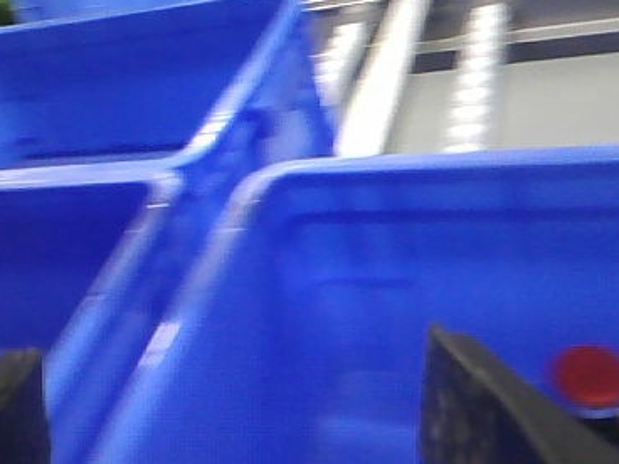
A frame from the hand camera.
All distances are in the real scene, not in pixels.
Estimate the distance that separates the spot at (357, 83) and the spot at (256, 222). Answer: They're about 585 millimeters apart.
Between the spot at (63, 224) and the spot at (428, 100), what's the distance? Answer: The distance is about 533 millimeters.
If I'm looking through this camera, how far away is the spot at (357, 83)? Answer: It's 1013 millimeters away.
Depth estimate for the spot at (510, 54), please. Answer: I'd say 1061 millimeters.
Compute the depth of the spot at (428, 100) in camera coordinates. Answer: The spot at (428, 100) sits about 964 millimeters away.
